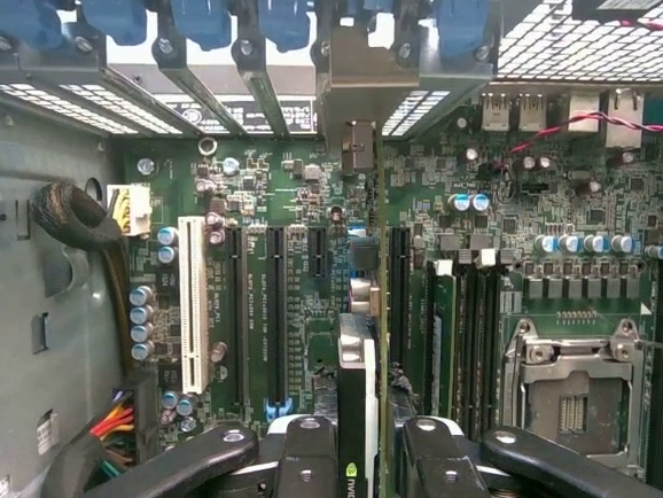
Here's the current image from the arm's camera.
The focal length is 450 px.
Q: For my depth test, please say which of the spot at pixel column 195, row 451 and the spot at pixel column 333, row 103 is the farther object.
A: the spot at pixel column 333, row 103
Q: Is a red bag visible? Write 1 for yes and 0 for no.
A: 0
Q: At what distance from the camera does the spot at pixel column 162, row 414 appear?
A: around 0.223 m
